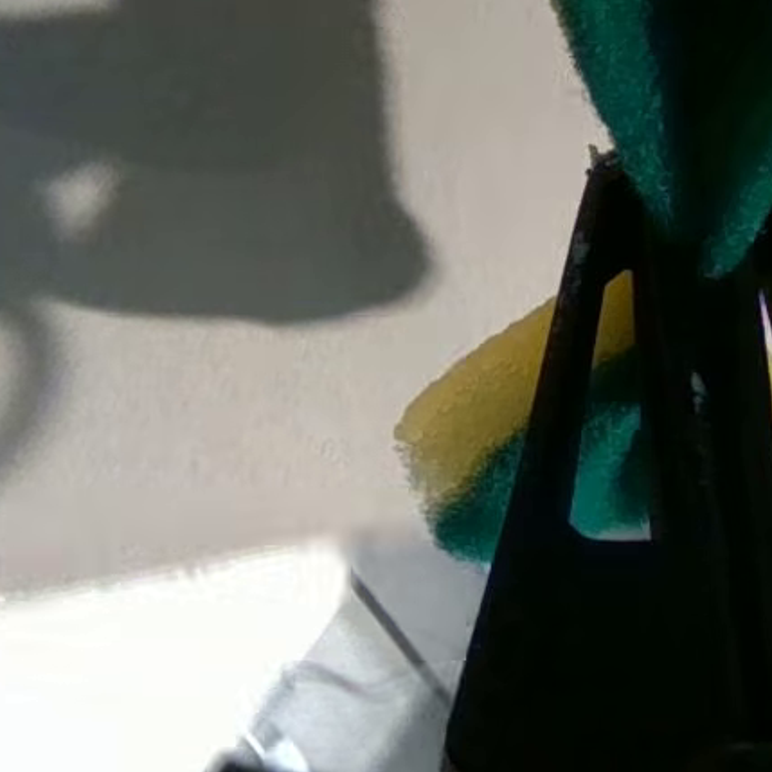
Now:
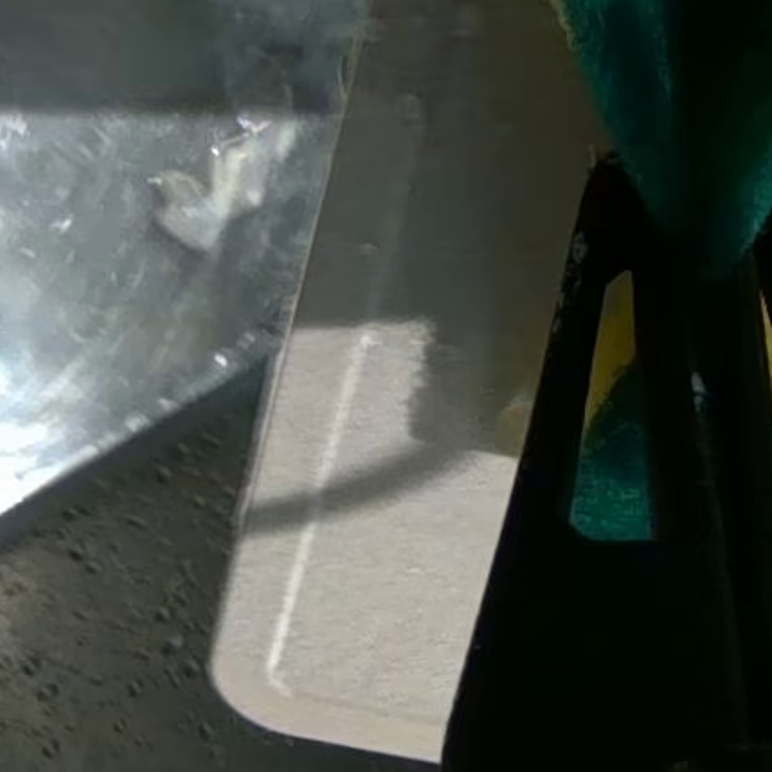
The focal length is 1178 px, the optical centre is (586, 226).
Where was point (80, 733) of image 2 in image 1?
out of view
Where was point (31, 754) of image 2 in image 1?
out of view
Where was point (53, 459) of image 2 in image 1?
out of view
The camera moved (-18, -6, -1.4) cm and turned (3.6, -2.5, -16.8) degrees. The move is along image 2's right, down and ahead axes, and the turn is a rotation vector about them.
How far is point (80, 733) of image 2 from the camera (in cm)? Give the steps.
In image 1: out of view, so can't triangulate
Depth by eye ≈ 30.3 cm
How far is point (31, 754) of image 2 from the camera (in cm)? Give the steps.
In image 1: out of view, so can't triangulate
Depth by eye ≈ 29.9 cm
